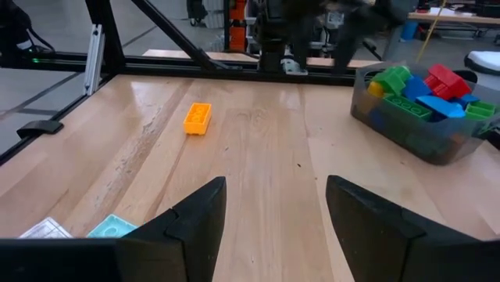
To touch the teal block at (113,228), the robot must shift its gripper fifteen centimetres to the left, eleven centimetres down and eleven centimetres forward.
The lateral move that lines the hand up with the light-blue block at (448,109) is twenty-seven centimetres to the right.
Along the tool axis, the light-blue block at (448,109) sits beyond the tool tip by twenty-six centimetres.
From the lens, the green block at (410,106) is about thirty-eight centimetres away.
